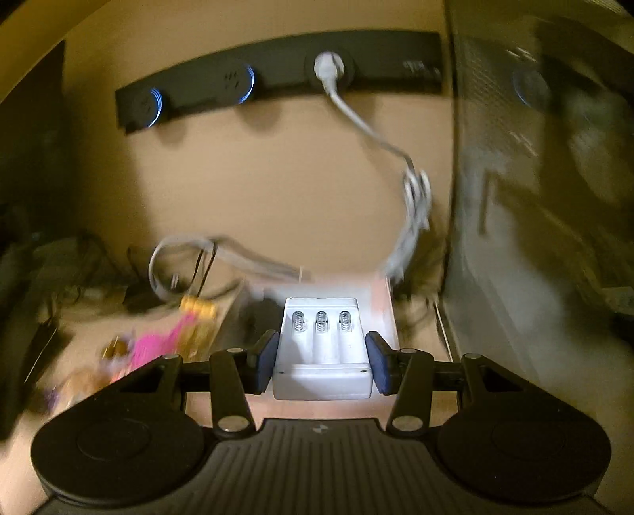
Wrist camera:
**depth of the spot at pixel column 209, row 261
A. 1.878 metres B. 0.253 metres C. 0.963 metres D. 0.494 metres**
D

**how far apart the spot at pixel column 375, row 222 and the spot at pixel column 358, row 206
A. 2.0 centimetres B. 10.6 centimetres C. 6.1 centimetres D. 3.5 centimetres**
D

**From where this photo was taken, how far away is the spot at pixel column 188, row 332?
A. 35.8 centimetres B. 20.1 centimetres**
A

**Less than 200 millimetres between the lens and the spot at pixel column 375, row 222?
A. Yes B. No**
B

